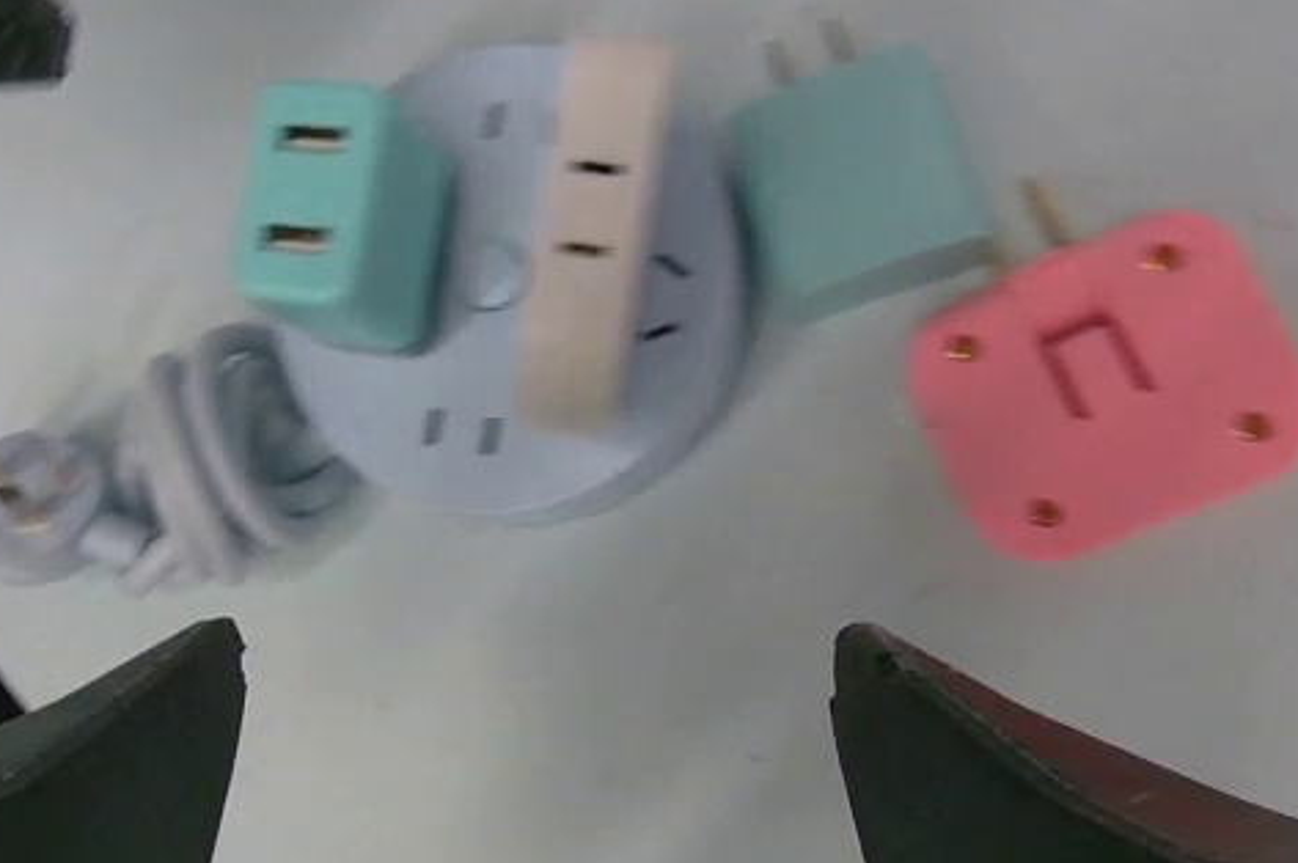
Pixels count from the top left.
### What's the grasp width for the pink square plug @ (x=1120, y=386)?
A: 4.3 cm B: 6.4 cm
B

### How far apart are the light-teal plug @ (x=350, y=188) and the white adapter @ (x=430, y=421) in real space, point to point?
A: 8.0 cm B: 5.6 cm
B

